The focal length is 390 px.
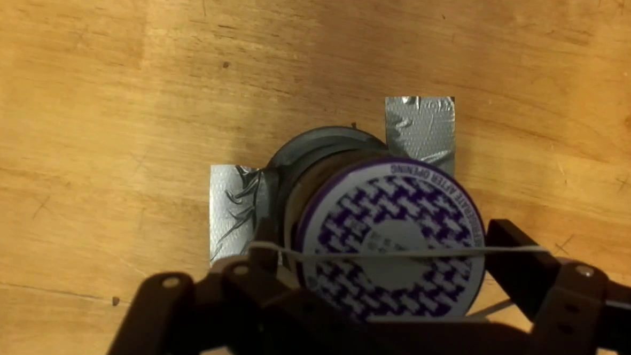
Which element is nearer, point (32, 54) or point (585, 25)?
point (32, 54)

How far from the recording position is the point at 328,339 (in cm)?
8.1

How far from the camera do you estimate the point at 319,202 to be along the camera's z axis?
12.8cm

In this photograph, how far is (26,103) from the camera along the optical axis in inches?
9.55

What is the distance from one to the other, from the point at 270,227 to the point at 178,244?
137 mm

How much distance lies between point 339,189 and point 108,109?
0.622ft

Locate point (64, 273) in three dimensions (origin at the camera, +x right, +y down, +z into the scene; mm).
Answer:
(-162, 62, 250)

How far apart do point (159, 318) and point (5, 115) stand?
228mm

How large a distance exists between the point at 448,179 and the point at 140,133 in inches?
7.83

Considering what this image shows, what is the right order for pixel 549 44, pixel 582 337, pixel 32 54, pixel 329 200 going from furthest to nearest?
pixel 549 44
pixel 32 54
pixel 329 200
pixel 582 337

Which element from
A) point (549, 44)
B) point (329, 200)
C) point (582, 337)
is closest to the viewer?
point (582, 337)

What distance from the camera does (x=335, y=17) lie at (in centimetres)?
25.9

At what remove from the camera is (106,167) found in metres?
0.250

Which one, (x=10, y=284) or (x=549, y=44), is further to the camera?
(x=549, y=44)

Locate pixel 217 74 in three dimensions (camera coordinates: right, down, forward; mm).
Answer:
(-64, -67, 254)

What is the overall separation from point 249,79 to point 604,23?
0.250 m

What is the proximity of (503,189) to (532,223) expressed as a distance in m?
0.033

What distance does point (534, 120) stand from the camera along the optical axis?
0.278 m

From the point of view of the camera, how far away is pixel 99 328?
254 mm

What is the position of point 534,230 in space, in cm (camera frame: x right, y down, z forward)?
(15.6, 3.8, 28.2)

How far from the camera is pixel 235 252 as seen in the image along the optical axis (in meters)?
0.260

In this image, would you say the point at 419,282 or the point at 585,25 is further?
the point at 585,25

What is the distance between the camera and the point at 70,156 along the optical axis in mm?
247
